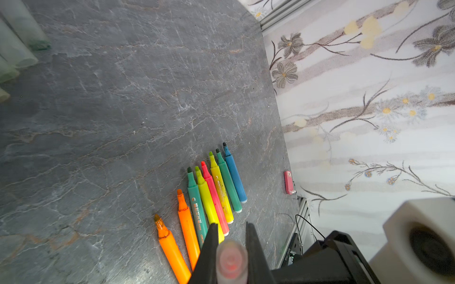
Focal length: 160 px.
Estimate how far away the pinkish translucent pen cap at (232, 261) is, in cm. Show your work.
Physical span ≈ 1.3 cm
Edges: (216, 261), (247, 261)
Apparent span = 247 - 216 = 31 px
Distance = focal length * physical span / apparent span = 160 * 1.3 / 31 = 6.7 cm
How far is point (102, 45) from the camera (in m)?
0.173
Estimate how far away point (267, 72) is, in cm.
58.7
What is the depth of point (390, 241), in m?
0.087
